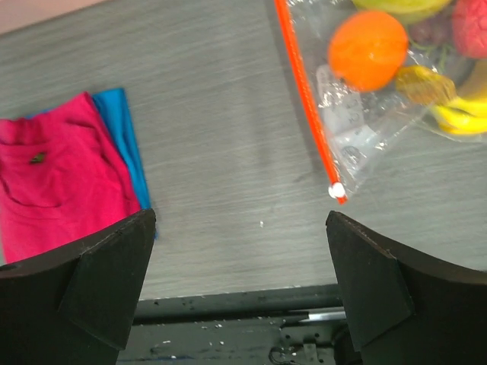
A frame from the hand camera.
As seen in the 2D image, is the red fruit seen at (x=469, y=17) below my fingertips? No.
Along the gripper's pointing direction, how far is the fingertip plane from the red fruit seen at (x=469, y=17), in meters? Around 0.192 m.
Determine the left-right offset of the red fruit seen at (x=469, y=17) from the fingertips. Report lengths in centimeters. Right 19.6 cm.
